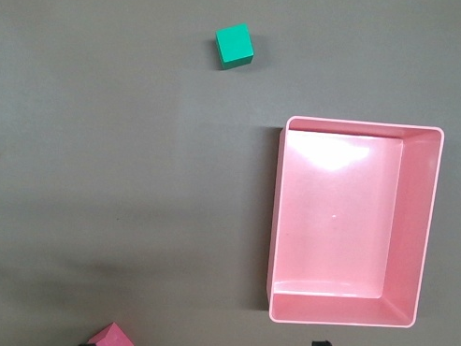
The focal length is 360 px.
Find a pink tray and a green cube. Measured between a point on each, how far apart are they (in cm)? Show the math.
Pink tray: pixel (354, 190), depth ≈ 65.0 cm
Green cube: pixel (234, 43), depth ≈ 55.5 cm
Difference across the image ≈ 30.9 cm
Depth difference = 65.0 − 55.5 = 9.5 cm
Total distance = √(difference across the image² + depth difference²) = √(30.9² + 9.5²) = 32.3 cm
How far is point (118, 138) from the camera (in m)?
0.621
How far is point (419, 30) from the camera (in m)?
0.606
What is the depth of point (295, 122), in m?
0.573
